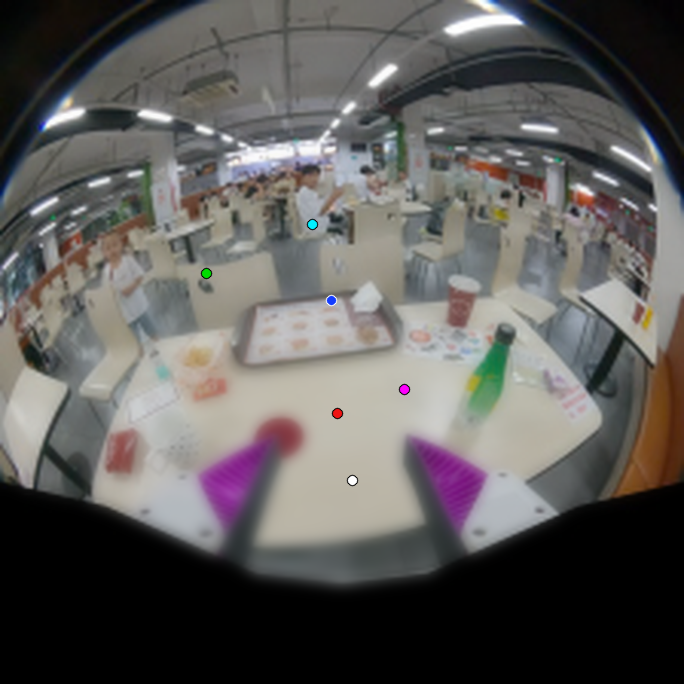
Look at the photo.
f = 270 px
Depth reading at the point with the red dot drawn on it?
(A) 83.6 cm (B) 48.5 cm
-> B
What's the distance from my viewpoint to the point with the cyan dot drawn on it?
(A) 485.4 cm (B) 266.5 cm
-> B
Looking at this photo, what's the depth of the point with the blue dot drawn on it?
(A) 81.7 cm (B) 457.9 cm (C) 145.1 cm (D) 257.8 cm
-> A
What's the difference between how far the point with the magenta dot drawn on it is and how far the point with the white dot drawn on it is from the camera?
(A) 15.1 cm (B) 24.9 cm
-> A
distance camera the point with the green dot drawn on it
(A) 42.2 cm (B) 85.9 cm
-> B
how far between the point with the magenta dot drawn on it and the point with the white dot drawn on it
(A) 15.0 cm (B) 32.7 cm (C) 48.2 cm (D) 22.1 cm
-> D
